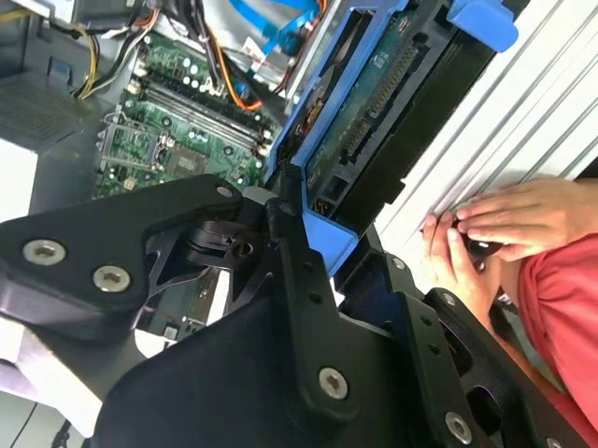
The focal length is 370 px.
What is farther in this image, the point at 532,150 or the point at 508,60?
the point at 532,150

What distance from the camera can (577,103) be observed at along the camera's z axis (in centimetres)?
42.7

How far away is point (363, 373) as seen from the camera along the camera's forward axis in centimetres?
7.6

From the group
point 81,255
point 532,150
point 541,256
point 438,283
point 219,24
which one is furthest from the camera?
point 541,256

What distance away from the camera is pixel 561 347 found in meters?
0.630

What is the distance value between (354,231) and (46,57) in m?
0.425

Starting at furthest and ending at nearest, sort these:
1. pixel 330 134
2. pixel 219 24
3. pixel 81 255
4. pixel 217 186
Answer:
pixel 219 24 → pixel 330 134 → pixel 217 186 → pixel 81 255

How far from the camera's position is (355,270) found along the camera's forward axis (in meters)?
0.129

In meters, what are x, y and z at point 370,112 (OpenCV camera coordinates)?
(0.023, -0.034, 0.116)

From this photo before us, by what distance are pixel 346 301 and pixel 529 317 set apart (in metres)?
0.714

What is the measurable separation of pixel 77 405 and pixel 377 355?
0.059 metres

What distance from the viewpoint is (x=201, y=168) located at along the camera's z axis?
1.457 ft

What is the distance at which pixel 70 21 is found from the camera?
9.41 inches

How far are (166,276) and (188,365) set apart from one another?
4.4 centimetres

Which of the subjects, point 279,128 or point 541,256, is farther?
point 541,256

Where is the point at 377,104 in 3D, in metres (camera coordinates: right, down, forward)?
(0.025, -0.037, 0.114)

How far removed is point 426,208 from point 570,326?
1.175ft

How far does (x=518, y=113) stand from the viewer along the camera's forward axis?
43.3cm

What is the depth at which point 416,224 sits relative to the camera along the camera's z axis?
51.2 cm

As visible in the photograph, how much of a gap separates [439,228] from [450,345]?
1.337ft

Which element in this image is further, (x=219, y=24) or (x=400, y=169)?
(x=219, y=24)

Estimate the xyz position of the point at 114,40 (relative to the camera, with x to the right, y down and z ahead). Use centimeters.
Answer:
(-18.8, -18.8, 37.8)

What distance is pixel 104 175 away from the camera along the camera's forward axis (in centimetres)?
44.8
